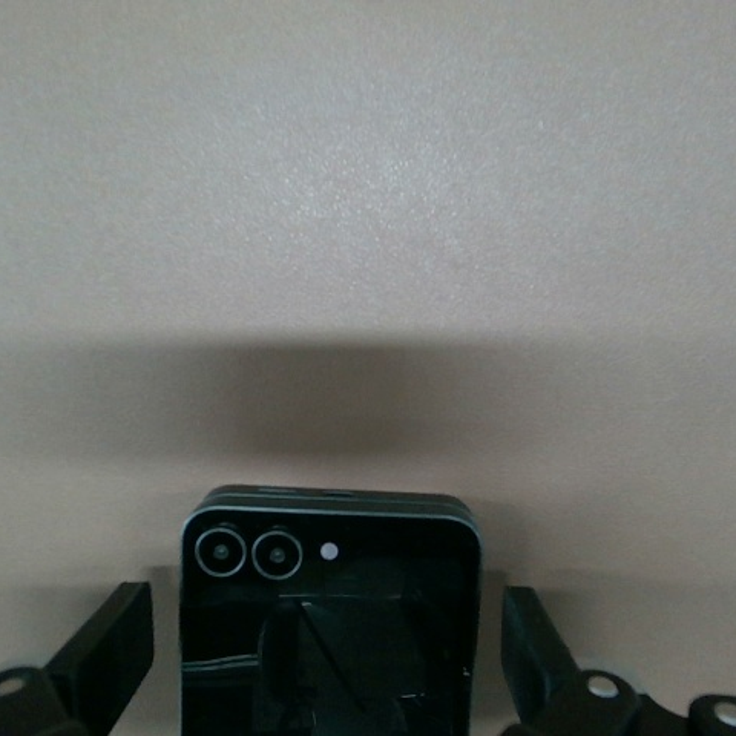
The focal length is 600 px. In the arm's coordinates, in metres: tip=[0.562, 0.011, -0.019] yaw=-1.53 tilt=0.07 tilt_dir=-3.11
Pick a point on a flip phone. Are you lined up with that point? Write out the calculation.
Flip phone: pixel (328, 614)
Where the gripper would land: (329, 599)
Gap right in the image ≈ 0.001 m
Gap up in the image ≈ 0.011 m (measured in the arm's xy plane; from this camera angle, the point appears below the landing spot)
Image right, in the arm's axes = (cos(yaw), sin(yaw)) = (cos(-1.53), sin(-1.53)) = (0.041, -0.999)
Image up, in the arm's axes = (-sin(yaw), cos(yaw)) = (0.999, 0.041)
Move = gap right × image right + gap up × image up = 0.001 × (0.041, -0.999) + 0.011 × (0.999, 0.041) = (0.011, -0.001) m
Target = tip + move = (0.562, 0.011) + (0.011, -0.001) = (0.573, 0.010) m
Distance to move = √(0.011² + (-0.001)²) = 0.011 m
Lined up (within 0.02 m)? 0.011 < 0.02, so yes
